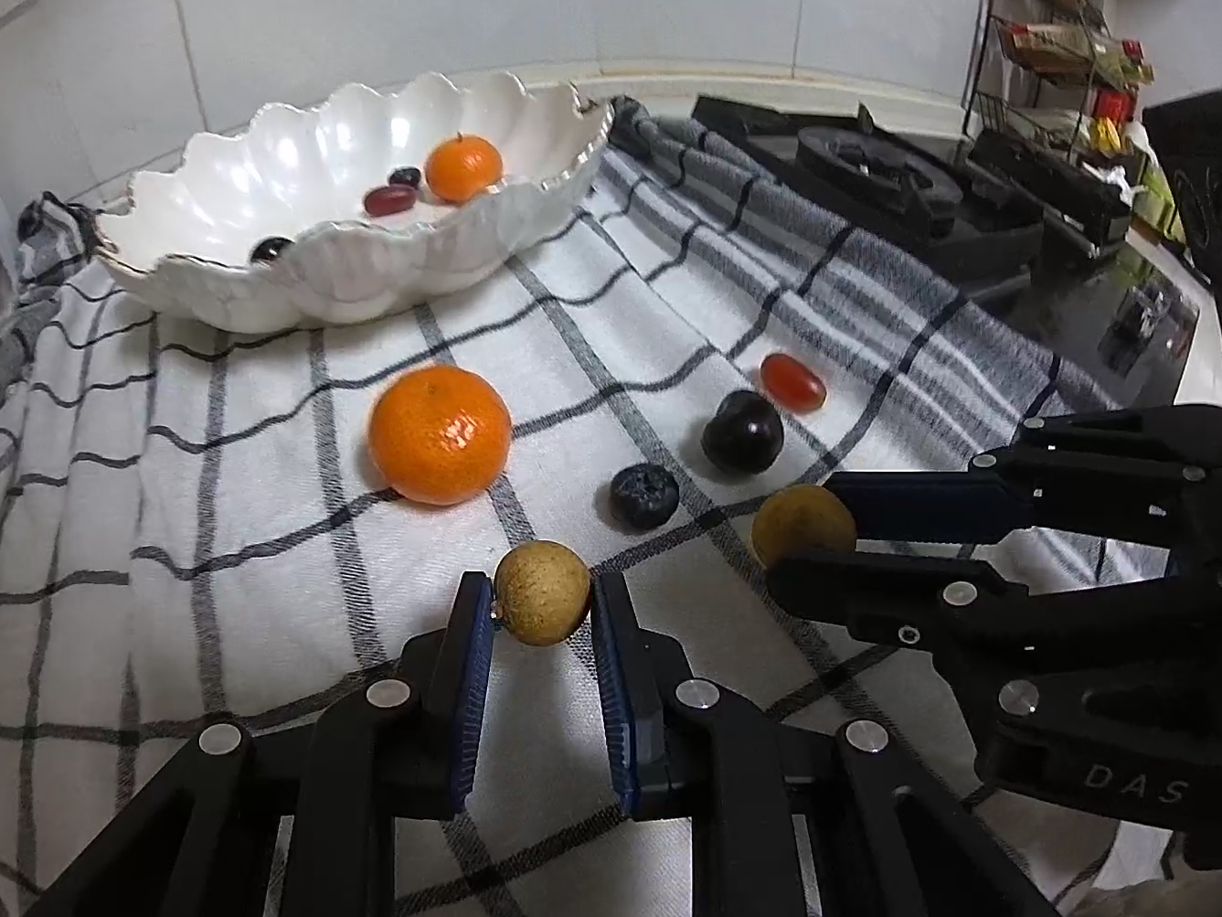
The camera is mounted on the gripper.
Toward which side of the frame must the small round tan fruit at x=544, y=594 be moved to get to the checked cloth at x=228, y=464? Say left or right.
Left
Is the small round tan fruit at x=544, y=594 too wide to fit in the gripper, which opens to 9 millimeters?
Yes
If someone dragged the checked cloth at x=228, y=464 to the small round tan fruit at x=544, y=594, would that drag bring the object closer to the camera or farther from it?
Closer
